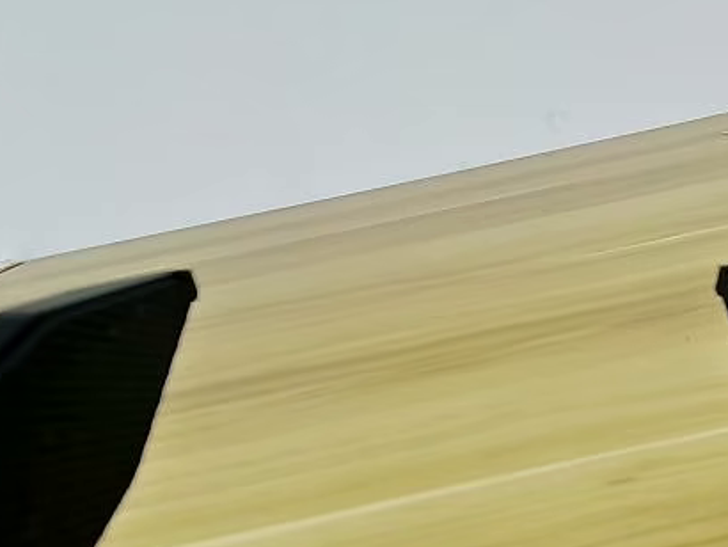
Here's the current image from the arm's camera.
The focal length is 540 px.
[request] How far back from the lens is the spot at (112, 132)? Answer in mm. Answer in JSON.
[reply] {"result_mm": 601}
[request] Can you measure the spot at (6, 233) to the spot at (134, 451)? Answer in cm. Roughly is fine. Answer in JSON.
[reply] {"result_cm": 67}
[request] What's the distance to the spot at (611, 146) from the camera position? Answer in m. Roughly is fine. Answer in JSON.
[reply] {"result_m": 0.61}
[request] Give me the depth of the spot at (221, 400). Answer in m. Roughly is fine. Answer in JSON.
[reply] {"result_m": 0.29}
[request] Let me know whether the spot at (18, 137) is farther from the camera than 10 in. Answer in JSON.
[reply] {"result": true}
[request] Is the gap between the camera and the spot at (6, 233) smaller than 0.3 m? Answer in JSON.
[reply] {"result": false}
